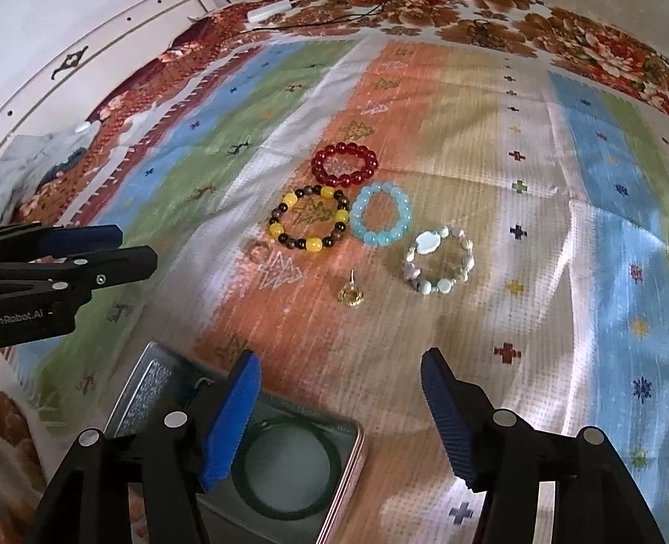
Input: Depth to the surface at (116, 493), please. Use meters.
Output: Estimated at 0.052 meters.
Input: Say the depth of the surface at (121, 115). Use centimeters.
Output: Depth: 55.6 centimeters.
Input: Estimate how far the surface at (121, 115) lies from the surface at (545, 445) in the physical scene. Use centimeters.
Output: roughly 84.3 centimeters
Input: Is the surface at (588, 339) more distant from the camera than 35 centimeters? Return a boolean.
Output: false
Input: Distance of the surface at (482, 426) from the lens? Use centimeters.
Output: That's 7.1 centimeters.
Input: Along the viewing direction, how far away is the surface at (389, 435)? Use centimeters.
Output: The surface at (389, 435) sits about 18.5 centimeters away.
